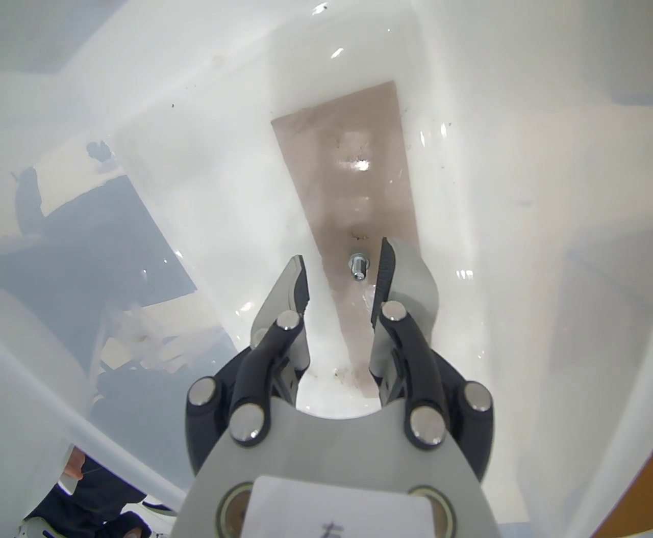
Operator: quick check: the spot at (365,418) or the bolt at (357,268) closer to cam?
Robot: the spot at (365,418)
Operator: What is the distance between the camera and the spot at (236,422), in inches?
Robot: roughly 2.2 in
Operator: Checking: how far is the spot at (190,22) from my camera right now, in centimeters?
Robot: roughly 10.1 cm
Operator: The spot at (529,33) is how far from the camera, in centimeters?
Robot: roughly 9.2 cm
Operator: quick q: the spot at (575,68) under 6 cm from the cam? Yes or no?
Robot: no
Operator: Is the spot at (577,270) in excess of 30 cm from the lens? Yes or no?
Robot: no
